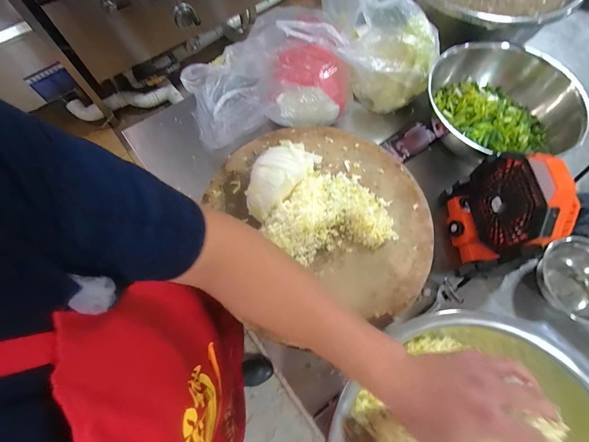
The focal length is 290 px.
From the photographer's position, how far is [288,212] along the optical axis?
557 mm

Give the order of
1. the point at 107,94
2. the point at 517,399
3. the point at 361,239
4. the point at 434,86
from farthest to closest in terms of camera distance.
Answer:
the point at 107,94, the point at 434,86, the point at 361,239, the point at 517,399

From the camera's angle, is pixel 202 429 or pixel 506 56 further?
pixel 506 56

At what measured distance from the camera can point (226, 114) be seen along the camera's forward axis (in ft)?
2.49

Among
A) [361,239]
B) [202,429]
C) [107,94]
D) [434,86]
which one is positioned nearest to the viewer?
[202,429]

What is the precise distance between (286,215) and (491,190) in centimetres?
38.3

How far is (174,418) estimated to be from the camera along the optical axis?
26.2 cm

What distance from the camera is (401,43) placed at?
632 mm

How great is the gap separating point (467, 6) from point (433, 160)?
1.255 ft

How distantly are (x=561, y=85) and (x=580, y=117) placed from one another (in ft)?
0.25

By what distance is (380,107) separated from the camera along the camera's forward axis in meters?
0.76

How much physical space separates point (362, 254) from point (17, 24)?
1845mm

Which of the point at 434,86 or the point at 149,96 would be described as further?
the point at 149,96

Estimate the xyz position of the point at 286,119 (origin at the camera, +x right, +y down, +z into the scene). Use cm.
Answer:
(-1.8, -22.3, 64.7)

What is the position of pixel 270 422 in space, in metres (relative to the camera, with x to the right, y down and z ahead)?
(-0.098, 0.822, 1.201)

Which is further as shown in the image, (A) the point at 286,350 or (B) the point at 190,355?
(A) the point at 286,350

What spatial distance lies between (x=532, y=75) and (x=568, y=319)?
1.670ft

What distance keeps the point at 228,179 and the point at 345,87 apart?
316mm

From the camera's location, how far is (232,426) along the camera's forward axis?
653mm

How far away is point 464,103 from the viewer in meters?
0.70

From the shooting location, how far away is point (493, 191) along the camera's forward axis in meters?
0.54

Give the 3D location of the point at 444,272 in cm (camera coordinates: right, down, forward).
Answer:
(32.2, 10.9, 63.2)

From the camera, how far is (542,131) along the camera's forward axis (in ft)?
2.32
